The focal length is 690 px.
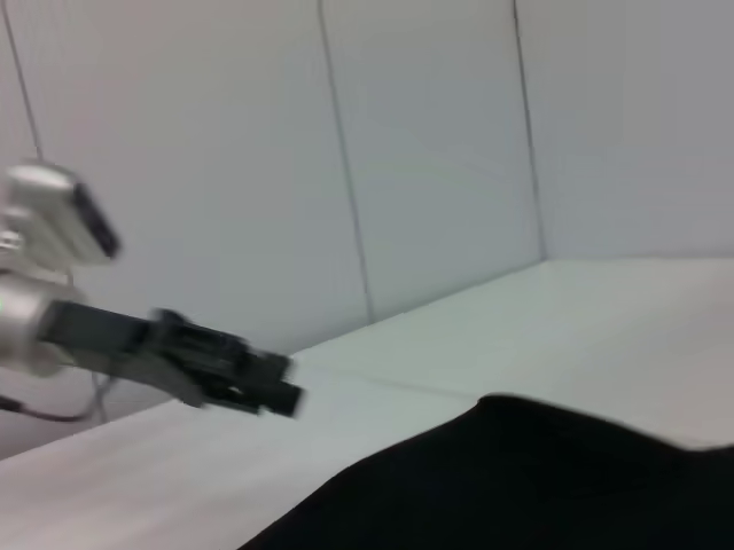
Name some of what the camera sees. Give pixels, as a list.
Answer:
- cloth (516, 482)

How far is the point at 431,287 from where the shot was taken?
1.089 meters

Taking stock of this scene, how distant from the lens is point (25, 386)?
775 mm

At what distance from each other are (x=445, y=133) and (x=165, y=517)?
75.0 centimetres

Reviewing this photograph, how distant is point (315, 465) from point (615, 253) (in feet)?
2.467

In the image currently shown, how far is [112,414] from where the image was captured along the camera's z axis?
2.715ft

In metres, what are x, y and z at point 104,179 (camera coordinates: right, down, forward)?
(-0.311, -0.113, 0.809)

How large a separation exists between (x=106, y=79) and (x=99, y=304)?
0.849ft

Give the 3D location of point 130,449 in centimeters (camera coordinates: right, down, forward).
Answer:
(-23.4, 16.6, 67.2)

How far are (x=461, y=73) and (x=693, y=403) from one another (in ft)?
2.317

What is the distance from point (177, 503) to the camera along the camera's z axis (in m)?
0.527

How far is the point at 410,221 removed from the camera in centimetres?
105.8

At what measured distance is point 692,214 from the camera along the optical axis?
1.027m

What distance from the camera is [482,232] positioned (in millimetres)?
1141

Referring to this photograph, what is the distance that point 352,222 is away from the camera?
99.9 centimetres

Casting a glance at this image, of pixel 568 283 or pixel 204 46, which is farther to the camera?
pixel 568 283

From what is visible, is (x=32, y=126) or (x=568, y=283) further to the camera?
(x=568, y=283)

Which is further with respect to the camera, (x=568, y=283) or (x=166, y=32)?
(x=568, y=283)
